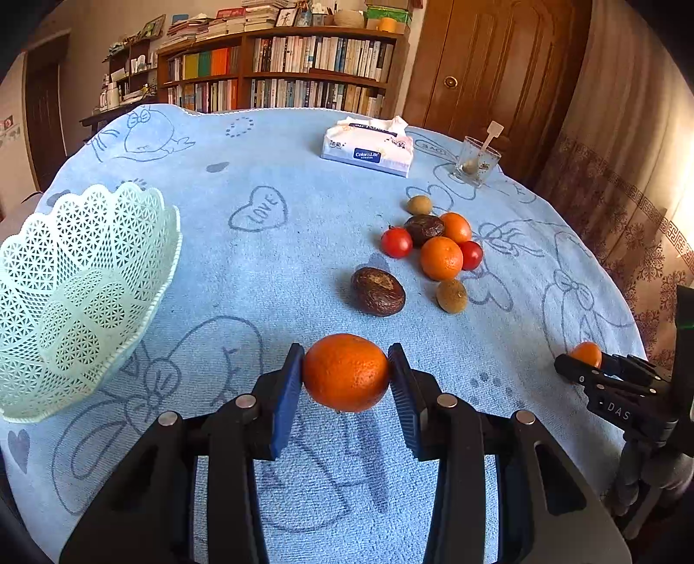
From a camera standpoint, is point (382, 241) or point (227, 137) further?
point (227, 137)

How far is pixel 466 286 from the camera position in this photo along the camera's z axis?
0.229 m

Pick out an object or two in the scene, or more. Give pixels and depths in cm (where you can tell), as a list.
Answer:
- glass [477,161]
- tissue pack [368,150]: 33.5 cm
- dark wrinkled fruit [378,292]: 17.6 cm
- mint lattice basket [78,300]
- round mandarin [346,372]: 10.2 cm
- blue tablecloth [269,269]: 20.3 cm

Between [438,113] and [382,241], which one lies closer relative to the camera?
[382,241]

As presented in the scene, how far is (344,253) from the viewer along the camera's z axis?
0.757 feet

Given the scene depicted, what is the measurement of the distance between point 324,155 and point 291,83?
1.158m

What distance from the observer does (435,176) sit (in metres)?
0.379

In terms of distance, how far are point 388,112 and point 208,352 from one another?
4.260 feet

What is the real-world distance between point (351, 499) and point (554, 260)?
14.83 inches

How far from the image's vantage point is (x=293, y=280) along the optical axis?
20.0 centimetres

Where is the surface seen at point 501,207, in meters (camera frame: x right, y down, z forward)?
(0.254, -0.124, 0.366)

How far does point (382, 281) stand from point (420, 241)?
7.9 cm

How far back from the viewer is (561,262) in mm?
290

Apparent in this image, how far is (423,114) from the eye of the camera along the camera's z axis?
1162mm

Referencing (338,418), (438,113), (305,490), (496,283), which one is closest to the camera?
(305,490)

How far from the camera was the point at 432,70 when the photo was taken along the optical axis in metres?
0.981

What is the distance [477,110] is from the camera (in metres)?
1.038

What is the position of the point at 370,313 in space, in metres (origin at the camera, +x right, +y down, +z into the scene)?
(0.018, 0.020, 0.180)
